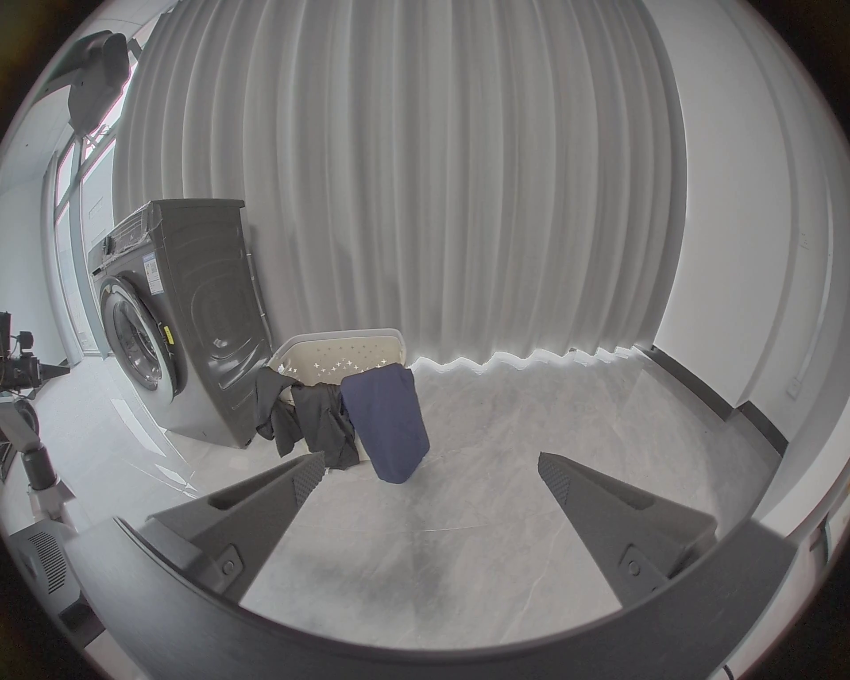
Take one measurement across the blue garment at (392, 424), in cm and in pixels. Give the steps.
Physical size ~ 16.0 cm
Edges: (358, 434), (421, 416)
Size in the image = sqrt((421 - 358)**2 + (434 - 416)**2) = 66 px
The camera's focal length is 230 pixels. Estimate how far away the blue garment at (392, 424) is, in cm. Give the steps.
Depth = focal length * physical size / size in the image = 230 * 16.0 / 66 = 55.8 cm
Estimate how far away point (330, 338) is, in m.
0.732
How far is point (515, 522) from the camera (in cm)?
49.3
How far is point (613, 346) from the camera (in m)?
1.176
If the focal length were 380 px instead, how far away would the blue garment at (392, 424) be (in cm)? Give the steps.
Depth = focal length * physical size / size in the image = 380 * 16.0 / 66 = 92.1 cm
